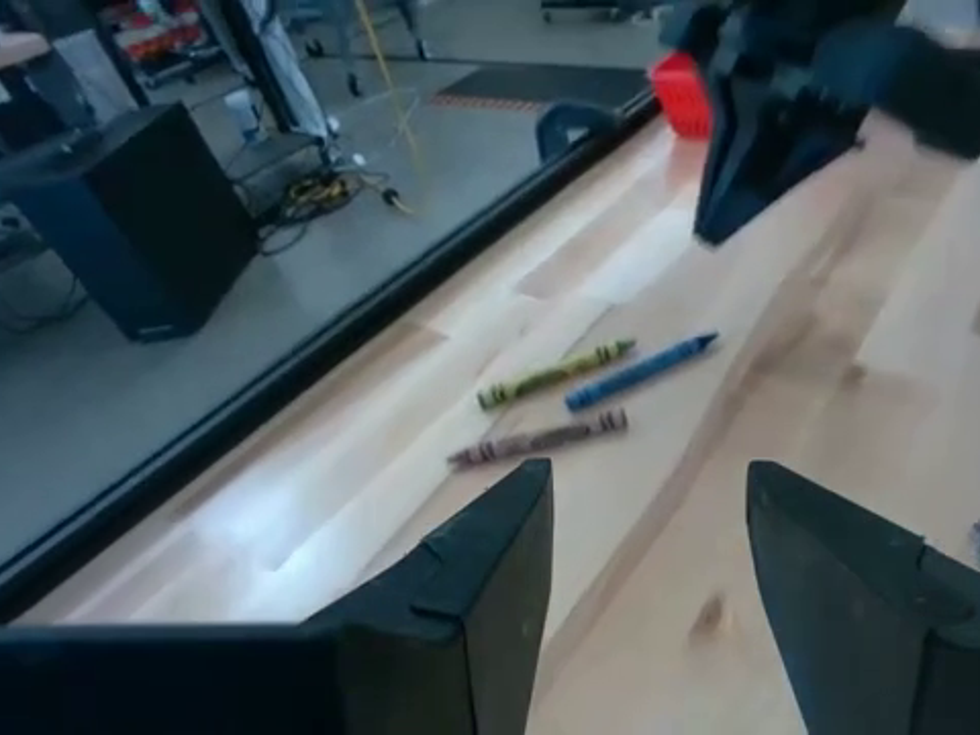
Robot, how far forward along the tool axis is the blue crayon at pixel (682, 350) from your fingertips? about 24.4 cm
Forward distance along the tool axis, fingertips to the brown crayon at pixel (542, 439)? about 20.1 cm
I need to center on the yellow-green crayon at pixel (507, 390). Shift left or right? left
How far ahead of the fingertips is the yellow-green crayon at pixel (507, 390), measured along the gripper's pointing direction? about 23.9 cm
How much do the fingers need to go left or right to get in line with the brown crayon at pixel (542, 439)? left by 3.5 cm
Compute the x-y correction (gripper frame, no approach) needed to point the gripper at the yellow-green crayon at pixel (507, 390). left by 5.7 cm, down by 7.6 cm
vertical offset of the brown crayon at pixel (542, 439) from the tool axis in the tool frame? down by 8.7 cm
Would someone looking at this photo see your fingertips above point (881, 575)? yes
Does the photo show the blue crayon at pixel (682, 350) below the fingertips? no
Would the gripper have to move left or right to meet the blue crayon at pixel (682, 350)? right
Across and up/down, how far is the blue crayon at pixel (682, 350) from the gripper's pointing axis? right by 3.8 cm, down by 5.5 cm
